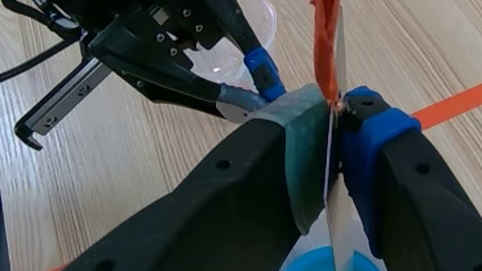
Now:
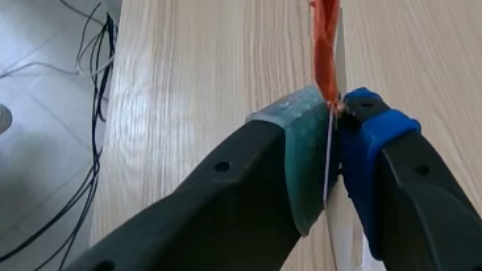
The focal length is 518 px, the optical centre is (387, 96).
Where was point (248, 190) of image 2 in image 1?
on the gripper
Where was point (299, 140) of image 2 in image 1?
on the gripper
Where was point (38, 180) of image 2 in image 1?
out of view
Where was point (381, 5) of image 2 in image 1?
out of view
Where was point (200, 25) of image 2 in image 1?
out of view
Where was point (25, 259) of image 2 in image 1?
out of view
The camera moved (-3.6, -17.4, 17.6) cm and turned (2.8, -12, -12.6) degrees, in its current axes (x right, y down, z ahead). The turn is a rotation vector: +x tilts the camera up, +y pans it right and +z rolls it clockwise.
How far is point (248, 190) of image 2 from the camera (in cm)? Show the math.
Match in image 1: it moves with the camera, so can't triangulate
Estimated depth ≈ 8.7 cm
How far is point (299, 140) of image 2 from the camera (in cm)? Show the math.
Match in image 1: it moves with the camera, so can't triangulate
Estimated depth ≈ 10.6 cm
